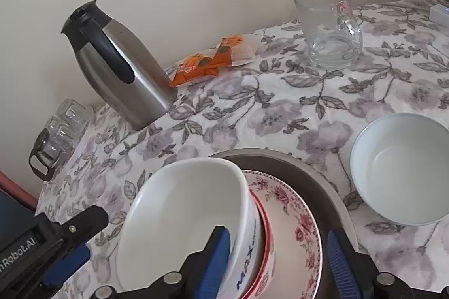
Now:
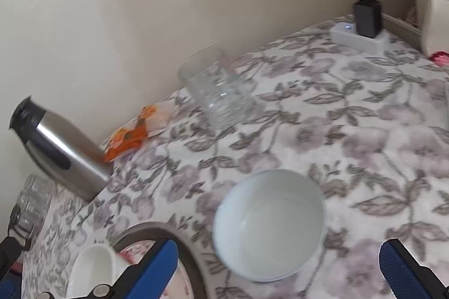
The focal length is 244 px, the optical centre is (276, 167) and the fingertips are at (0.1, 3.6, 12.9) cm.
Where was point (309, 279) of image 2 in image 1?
[429, 234]
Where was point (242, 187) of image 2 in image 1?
[379, 123]
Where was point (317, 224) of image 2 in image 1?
out of view
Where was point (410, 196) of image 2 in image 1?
out of view
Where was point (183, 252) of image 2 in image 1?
[307, 184]
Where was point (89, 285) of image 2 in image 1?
[159, 218]
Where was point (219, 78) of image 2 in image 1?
[343, 18]
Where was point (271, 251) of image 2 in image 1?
[406, 193]
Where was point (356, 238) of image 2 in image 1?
out of view
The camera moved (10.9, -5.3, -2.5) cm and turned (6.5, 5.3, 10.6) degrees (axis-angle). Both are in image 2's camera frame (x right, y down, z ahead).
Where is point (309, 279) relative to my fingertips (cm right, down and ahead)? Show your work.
Same point in image 1: (429, 234)
Lens distortion: too large to triangulate
Estimated depth ≈ 23.0 cm
Right of the camera ≈ 3.4 cm
Down from the camera ≈ 11.4 cm
From the fingertips = (right, down, depth) - fingertips = (3.4, 11.4, 23.0) - (0.1, 3.6, 12.9) = (3.3, 7.8, 10.1) cm
Between the fingers? no
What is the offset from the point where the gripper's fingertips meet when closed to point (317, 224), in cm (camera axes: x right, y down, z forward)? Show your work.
Same point in image 1: out of view, so can't triangulate
Estimated depth ≈ 22.0 cm
Right of the camera ≈ 3.9 cm
Down from the camera ≈ 5.2 cm
From the fingertips = (right, down, depth) - fingertips = (3.9, 5.2, 22.0) - (0.1, 3.6, 12.9) = (3.8, 1.6, 9.1) cm
Between the fingers? no
